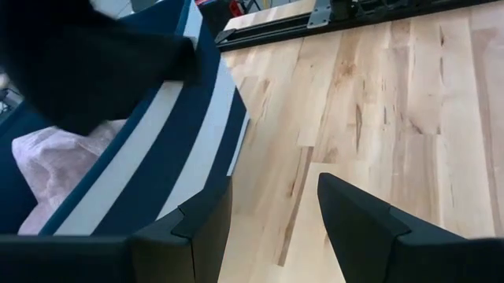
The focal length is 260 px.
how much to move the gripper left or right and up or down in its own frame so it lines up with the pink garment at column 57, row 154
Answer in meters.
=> Left 0.228 m; down 0.050 m
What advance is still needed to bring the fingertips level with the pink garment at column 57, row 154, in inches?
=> About 6.3 in
